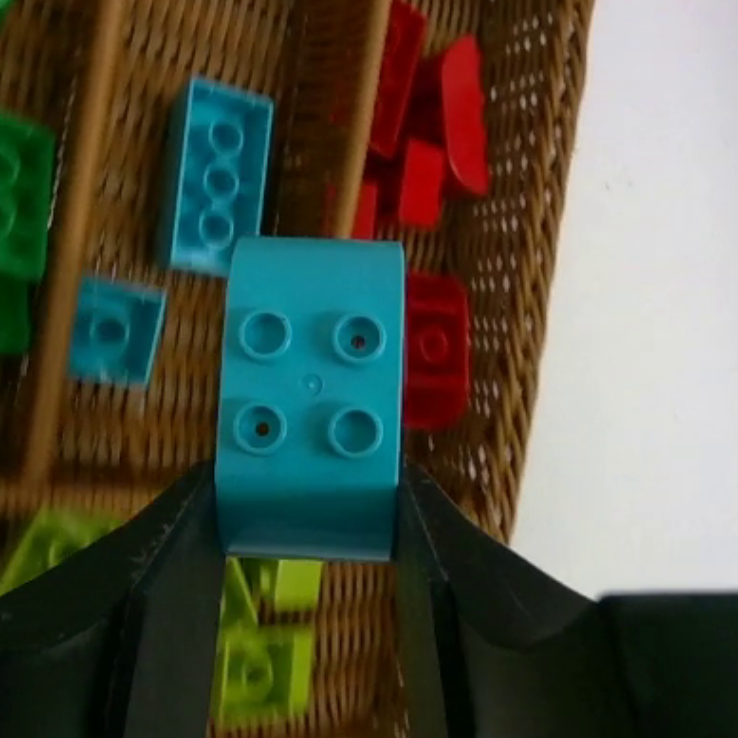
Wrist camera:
[request] Quick check: width of the light blue brick located at (x=312, y=397)?
[reply] I'd estimate 3.2 cm.
[request] What is the maximum extent of the light blue brick located at (x=312, y=397)?
[reply] Somewhere around 5.8 cm.
[request] What depth would a depth sensor at the camera report for the light blue brick located at (x=312, y=397)?
[reply] Roughly 13.1 cm.
